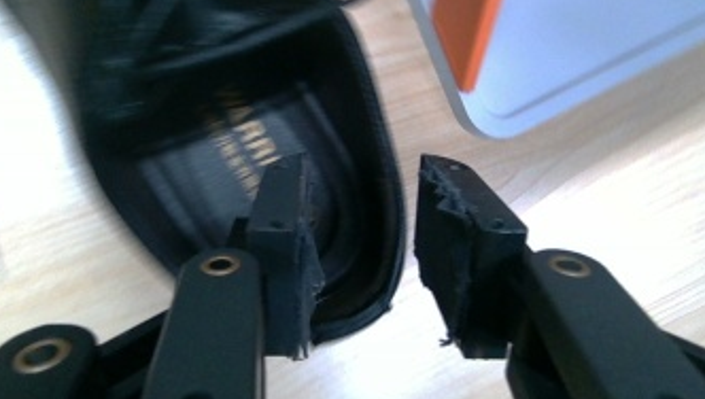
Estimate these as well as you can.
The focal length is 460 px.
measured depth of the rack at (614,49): 240 millimeters.
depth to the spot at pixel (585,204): 257 millimeters.
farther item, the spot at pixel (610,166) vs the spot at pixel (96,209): The spot at pixel (610,166).
